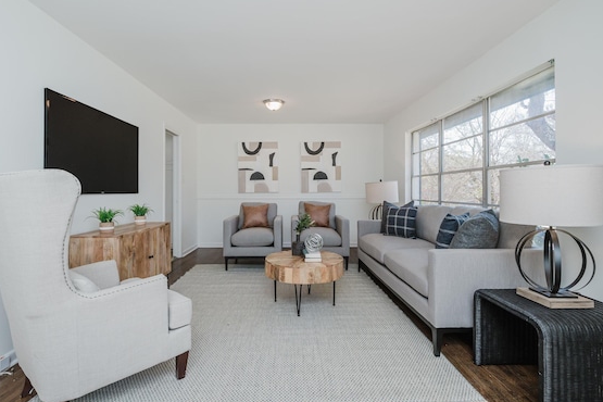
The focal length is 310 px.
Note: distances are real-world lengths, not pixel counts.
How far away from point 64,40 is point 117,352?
239 centimetres

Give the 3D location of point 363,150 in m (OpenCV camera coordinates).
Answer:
(1.15, -0.94, 5.84)

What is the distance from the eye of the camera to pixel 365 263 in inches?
150

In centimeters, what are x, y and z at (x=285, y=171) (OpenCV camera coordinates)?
(-31, -54, 569)

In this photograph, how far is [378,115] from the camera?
17.2 ft

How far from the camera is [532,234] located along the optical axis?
6.33 ft

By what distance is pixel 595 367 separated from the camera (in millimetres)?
1378

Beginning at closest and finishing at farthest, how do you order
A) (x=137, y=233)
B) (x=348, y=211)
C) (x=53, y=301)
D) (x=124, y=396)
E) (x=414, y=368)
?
1. (x=53, y=301)
2. (x=124, y=396)
3. (x=414, y=368)
4. (x=137, y=233)
5. (x=348, y=211)

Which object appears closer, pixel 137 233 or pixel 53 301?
pixel 53 301

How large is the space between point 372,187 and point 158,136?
10.3ft

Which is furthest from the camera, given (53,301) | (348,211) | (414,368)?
(348,211)

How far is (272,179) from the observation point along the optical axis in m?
5.68

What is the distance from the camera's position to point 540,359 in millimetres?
1410

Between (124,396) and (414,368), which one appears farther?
(414,368)

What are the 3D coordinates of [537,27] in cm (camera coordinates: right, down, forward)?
(176, -129, 242)

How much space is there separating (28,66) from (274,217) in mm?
3311

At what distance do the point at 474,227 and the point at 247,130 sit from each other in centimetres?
437

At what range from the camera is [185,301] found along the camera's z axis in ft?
5.40

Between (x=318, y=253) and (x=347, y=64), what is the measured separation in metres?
1.90

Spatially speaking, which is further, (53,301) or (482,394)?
(482,394)

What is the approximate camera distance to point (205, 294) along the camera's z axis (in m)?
3.06

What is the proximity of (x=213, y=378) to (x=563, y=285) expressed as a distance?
2.43 m

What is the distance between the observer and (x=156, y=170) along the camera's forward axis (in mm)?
3887
